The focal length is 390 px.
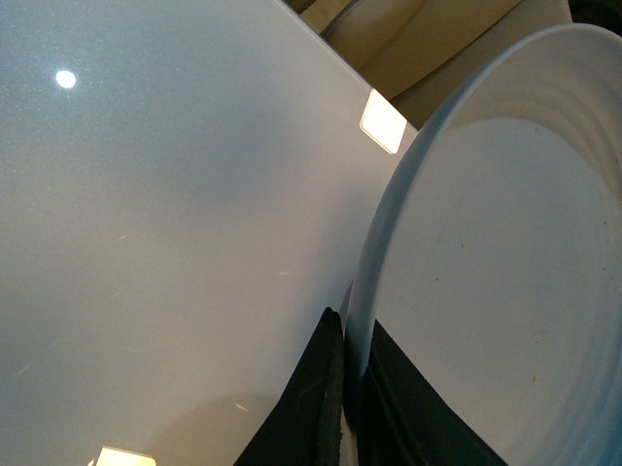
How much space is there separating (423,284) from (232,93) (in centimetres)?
37.2

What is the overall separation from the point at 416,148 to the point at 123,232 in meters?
0.32

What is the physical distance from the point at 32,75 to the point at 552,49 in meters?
0.38

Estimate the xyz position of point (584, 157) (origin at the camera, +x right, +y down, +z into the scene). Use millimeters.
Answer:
(118, -35, 165)

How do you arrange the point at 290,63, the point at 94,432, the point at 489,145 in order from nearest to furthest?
the point at 489,145
the point at 94,432
the point at 290,63

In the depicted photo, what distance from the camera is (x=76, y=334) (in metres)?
0.31

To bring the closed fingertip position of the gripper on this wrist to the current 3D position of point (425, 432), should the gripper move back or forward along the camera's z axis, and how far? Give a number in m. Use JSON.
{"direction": "back", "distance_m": 0.039}

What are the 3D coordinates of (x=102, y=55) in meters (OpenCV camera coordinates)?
(-0.192, -0.169, 0.355)

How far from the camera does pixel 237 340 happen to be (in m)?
0.39

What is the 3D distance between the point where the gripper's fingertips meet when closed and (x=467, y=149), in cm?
7.2

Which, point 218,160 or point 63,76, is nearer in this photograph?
point 63,76

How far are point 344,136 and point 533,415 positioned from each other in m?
0.41

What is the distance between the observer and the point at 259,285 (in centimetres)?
41.5

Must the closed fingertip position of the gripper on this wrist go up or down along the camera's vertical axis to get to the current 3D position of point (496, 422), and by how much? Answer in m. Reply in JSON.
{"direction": "down", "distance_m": 0.052}

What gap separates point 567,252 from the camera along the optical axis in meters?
0.17

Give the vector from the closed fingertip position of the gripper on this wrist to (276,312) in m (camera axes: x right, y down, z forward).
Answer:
(-0.045, 0.058, 0.319)

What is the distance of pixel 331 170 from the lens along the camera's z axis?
1.626 ft

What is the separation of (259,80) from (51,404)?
37.8 cm

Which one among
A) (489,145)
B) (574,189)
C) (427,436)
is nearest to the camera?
(427,436)

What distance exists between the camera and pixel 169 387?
13.69 inches

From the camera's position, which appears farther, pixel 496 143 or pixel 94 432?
pixel 94 432

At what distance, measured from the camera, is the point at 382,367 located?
0.250 feet

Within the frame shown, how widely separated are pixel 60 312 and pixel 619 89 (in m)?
0.38

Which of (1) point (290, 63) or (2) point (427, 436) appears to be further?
(1) point (290, 63)

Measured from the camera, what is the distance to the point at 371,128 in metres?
0.55

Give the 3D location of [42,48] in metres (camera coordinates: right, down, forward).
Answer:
(-0.229, -0.163, 0.329)

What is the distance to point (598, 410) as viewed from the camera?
0.18 meters
